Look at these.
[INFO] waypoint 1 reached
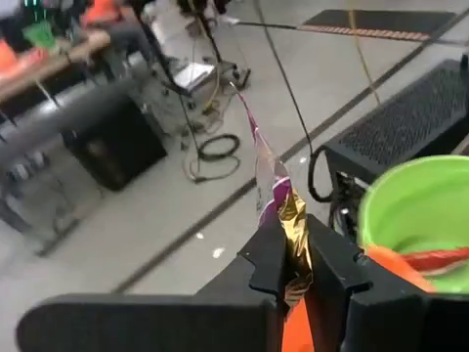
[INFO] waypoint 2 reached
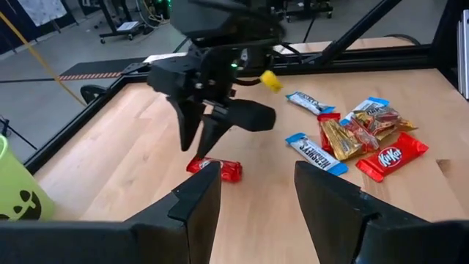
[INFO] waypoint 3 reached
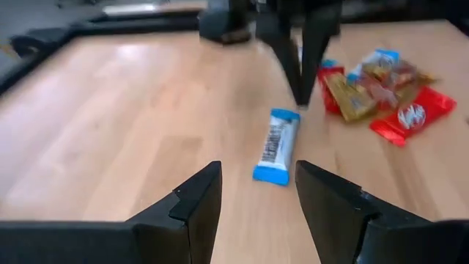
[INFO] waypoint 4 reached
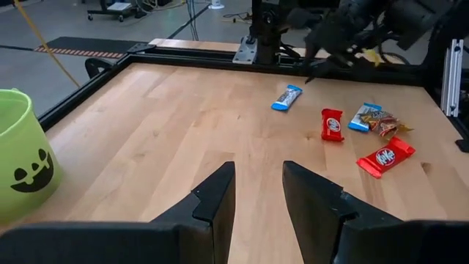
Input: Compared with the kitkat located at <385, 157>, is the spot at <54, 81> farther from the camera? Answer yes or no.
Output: yes
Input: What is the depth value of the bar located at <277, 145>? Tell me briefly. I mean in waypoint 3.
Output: I'd estimate 0.23 meters.
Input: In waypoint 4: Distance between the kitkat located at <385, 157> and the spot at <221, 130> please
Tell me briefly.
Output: ~0.26 meters
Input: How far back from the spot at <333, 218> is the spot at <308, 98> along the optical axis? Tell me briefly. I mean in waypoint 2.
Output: Looks like 0.37 meters.
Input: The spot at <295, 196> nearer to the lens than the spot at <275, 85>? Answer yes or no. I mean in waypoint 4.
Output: yes
